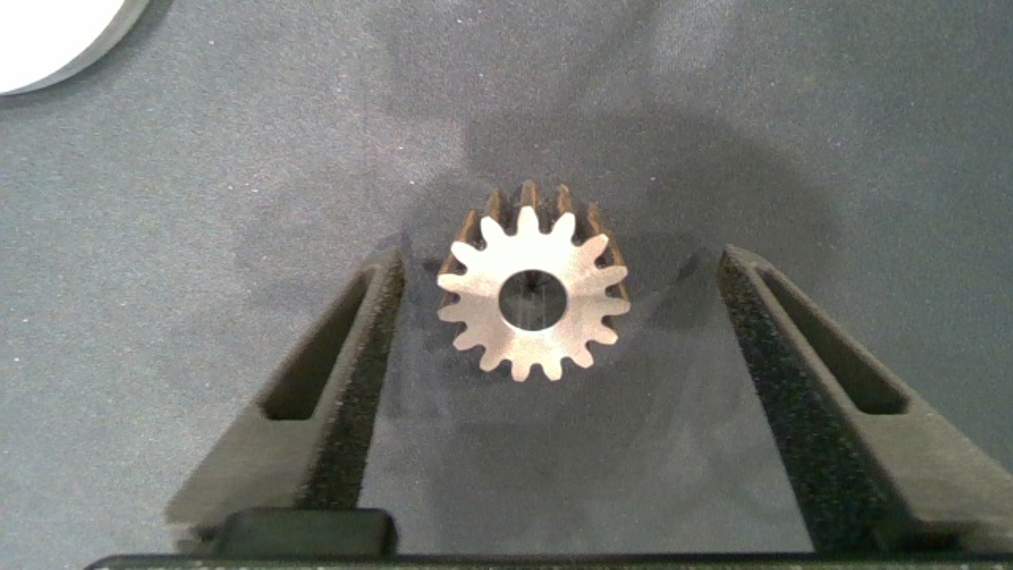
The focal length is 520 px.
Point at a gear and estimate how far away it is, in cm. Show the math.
Position in the image: (557, 268)
Edge pixels: (450, 320), (614, 246)
Span in pixels = sqrt((614 - 450)**2 + (320 - 246)**2) = 180 px
Actual span ~ 3.8 cm
Depth = focal length * actual span / span in pixels = 520 * 3.8 / 180 = 11.0 cm
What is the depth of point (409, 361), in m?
0.149
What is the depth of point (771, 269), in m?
0.110
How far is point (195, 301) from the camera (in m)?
0.143
